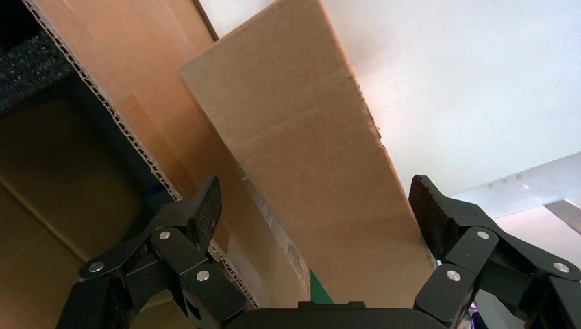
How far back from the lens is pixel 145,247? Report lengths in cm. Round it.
Approx. 11 cm
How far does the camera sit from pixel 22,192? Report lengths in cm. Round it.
Approx. 37 cm
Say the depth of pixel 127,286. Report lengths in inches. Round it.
Approx. 4 in
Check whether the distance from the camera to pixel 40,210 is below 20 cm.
No
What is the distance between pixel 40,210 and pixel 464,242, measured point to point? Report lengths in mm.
Approx. 473 mm
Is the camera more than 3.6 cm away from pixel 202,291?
Yes
